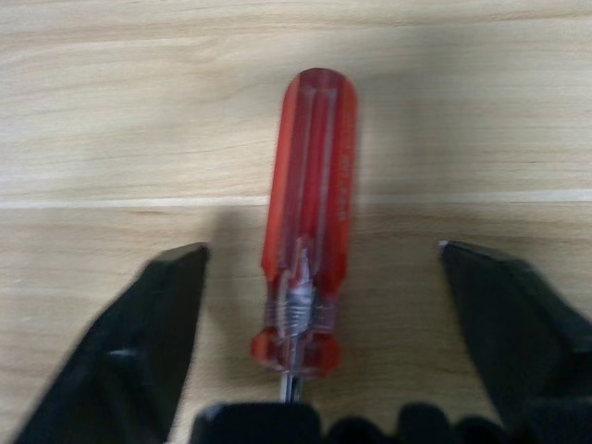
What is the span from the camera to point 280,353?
90mm

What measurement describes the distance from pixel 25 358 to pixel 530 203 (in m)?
0.162

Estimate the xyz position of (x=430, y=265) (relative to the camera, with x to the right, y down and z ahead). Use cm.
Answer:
(4.0, 1.2, 10.7)

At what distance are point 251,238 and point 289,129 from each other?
3.6 centimetres

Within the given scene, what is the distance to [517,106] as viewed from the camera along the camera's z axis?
4.63 inches

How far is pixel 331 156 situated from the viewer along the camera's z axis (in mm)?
107

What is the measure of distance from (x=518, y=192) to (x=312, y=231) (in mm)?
65

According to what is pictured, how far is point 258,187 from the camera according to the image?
12.1cm

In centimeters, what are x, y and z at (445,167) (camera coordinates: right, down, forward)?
(4.7, -1.7, 11.4)

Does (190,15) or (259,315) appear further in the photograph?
(190,15)

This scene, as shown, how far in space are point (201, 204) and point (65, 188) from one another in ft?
0.168

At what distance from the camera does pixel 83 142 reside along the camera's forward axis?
133 millimetres

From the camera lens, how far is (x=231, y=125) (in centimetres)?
12.8

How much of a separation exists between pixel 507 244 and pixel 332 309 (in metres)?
0.056

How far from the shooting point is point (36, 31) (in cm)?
15.1

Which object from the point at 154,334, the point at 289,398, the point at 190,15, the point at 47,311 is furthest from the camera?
the point at 190,15

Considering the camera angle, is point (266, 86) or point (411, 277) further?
point (266, 86)

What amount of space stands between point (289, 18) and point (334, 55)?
2.5cm

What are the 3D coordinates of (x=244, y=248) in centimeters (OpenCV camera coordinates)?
(-1.6, 0.8, 11.5)

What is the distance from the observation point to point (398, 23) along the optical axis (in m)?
0.131

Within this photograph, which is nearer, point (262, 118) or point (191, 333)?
point (191, 333)

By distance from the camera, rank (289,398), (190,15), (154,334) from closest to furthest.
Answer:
(154,334)
(289,398)
(190,15)

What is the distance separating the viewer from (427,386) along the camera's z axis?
0.095m
